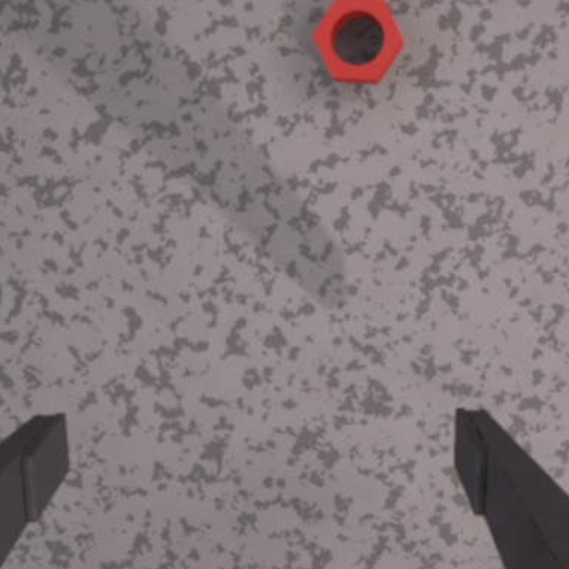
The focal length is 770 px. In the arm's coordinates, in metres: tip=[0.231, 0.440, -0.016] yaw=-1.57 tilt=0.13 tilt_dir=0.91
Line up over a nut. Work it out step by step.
Nut: pixel (347, 14)
Where the gripper would land: (286, 385)
Offset right in the picture ≈ 0.017 m
Offset up in the picture ≈ 0.095 m
Picture right, in the arm's axes = (cos(yaw), sin(yaw)) = (cos(-1.57), sin(-1.57)) = (0.001, -1.000)
Picture up, in the arm's axes = (-sin(yaw), cos(yaw)) = (1.000, 0.001)
Move = offset right · picture right + offset up · picture up = 0.017 · (0.001, -1.000) + 0.095 · (1.000, 0.001) = (0.095, -0.017) m
New position = tip + move = (0.231, 0.440) + (0.095, -0.017) = (0.326, 0.423) m
Length of the move = √(0.095² + (-0.017)²) = 0.097 m
Lined up before moving (within 0.02 m)? 0.097 ≥ 0.02, so no
